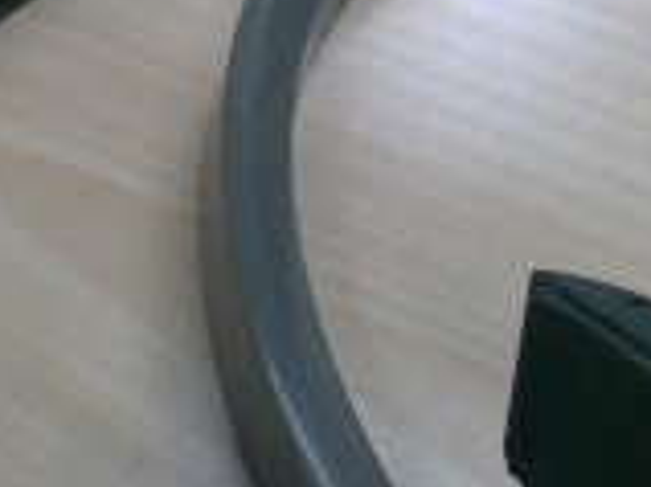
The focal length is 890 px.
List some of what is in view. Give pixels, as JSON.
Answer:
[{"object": "ring", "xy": [264, 182]}]

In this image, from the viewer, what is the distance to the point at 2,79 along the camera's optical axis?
0.163 meters

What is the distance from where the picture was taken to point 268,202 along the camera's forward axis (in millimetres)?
120

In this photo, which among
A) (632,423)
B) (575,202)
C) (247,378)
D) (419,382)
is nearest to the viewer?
(632,423)

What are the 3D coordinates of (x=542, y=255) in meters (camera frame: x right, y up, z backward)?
(0.035, -0.002, -0.160)

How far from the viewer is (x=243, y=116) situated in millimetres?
129

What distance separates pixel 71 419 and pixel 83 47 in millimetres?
78

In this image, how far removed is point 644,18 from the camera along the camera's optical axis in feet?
0.644

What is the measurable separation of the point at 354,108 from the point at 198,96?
0.095 feet

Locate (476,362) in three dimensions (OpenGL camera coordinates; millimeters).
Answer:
(23, -19, -147)

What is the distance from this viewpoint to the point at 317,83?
0.571 ft

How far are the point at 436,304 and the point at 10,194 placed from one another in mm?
74

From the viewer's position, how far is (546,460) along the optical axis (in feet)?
0.317

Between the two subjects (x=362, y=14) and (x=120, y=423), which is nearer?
(x=120, y=423)

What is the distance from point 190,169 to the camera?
159 mm

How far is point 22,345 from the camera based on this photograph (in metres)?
0.135

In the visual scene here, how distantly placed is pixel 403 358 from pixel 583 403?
0.056 metres

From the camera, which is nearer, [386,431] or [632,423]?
[632,423]
